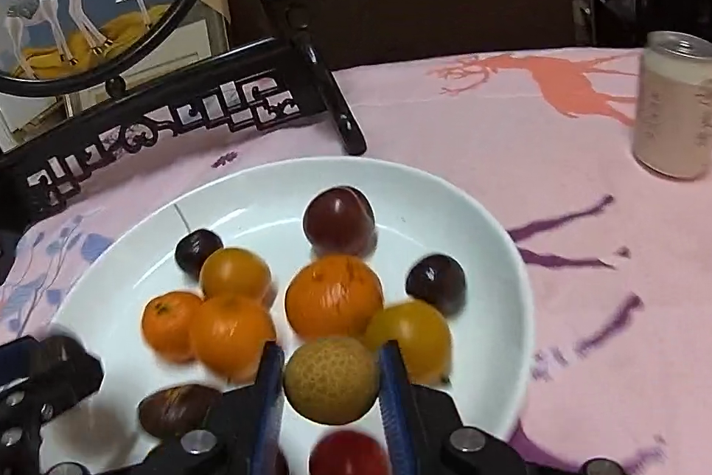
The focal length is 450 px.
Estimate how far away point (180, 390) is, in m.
0.175
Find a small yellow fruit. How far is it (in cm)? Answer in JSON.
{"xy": [330, 375], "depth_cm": 10.5}
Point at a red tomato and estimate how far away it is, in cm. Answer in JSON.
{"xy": [348, 467], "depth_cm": 13.9}
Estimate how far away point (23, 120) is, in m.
1.164
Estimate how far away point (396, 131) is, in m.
0.374
